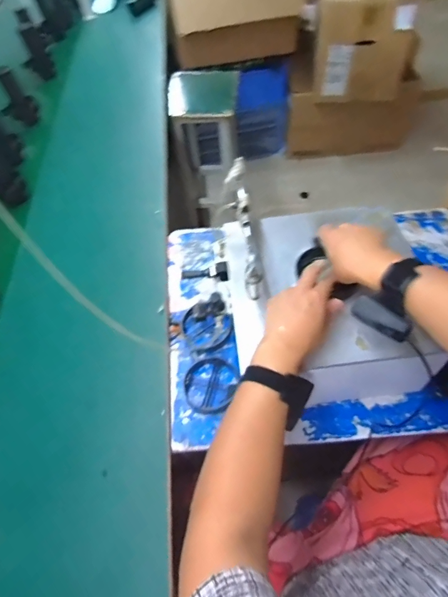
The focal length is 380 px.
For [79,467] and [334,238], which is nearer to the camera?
[334,238]

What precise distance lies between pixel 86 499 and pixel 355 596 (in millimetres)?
562

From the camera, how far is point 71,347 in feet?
2.90

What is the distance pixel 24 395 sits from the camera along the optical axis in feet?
2.55

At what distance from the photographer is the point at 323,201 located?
198.5 cm

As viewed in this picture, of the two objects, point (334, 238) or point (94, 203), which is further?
point (94, 203)

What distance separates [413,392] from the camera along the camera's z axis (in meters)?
0.65

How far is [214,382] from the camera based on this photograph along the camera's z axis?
690 millimetres

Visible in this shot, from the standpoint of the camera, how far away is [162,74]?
129.9 cm

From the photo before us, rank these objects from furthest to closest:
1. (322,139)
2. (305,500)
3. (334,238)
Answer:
(322,139), (305,500), (334,238)

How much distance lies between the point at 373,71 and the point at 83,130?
1.29 m

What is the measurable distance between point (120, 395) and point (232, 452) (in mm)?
572

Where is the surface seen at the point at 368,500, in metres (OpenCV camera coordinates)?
(0.238, 0.333, 0.628)

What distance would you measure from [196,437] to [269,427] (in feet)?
0.80

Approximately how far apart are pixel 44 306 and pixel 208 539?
26.92 inches

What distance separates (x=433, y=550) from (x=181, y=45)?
197.2 cm

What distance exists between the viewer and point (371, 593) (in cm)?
39.9

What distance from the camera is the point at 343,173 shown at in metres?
1.91

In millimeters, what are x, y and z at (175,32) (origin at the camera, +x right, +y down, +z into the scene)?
(-216, -1181, 1690)

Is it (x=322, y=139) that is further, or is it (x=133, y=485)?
(x=322, y=139)

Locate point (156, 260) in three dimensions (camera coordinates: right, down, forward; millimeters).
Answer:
(-172, -97, 973)

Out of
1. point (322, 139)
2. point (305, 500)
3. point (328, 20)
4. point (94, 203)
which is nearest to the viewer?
point (94, 203)

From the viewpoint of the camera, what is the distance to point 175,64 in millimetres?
1800
